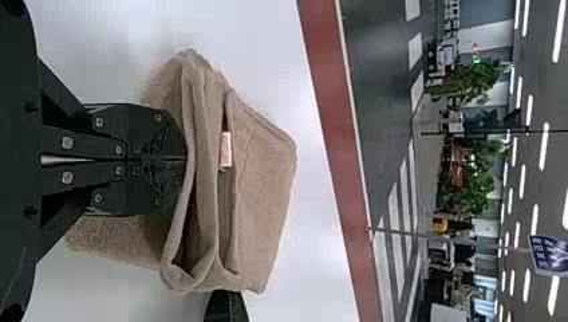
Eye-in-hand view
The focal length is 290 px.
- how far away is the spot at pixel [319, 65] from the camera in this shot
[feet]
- approximately 8.1 feet
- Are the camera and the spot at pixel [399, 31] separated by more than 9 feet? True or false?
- true
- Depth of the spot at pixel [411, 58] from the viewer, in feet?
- approximately 19.6 feet
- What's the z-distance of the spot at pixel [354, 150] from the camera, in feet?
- approximately 10.7 feet
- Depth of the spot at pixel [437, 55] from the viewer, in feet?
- approximately 26.5 feet
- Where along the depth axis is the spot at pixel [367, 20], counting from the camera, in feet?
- approximately 11.7 feet
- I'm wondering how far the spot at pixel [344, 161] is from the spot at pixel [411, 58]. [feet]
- approximately 13.5 feet
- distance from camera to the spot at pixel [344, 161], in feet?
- approximately 10.0 feet
